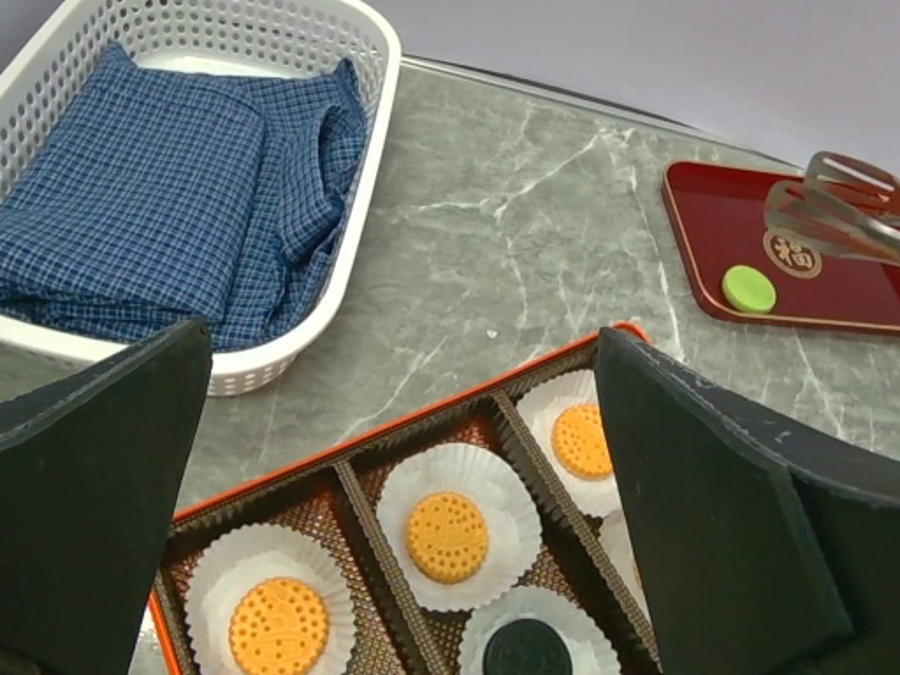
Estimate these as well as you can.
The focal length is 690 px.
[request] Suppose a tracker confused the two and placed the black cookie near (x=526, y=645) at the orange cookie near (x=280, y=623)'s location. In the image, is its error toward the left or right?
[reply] Left.
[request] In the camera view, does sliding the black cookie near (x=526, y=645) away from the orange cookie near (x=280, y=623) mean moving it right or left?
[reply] Right.
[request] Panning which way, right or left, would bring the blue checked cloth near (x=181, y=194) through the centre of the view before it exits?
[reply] Left.
